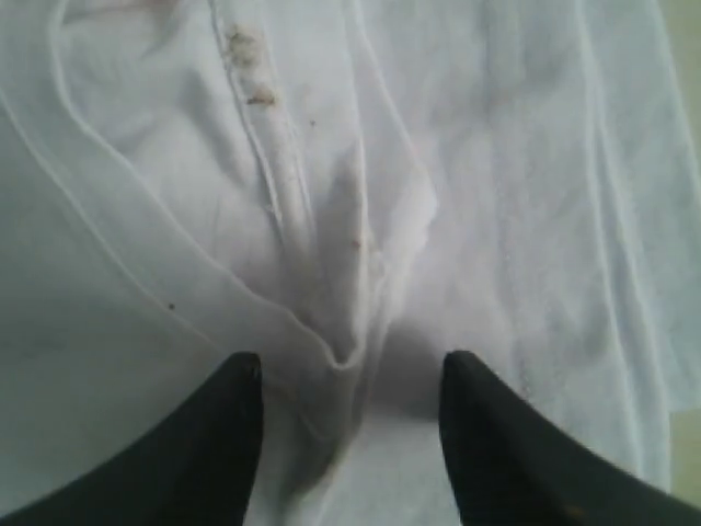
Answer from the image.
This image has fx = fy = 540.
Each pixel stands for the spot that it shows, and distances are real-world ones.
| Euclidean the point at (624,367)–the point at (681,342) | 16 millimetres |
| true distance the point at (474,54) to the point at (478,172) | 28 millimetres |
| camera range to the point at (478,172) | 127 millimetres |
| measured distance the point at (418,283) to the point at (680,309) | 60 millimetres |
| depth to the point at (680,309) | 125 millimetres |
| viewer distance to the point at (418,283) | 125 millimetres |
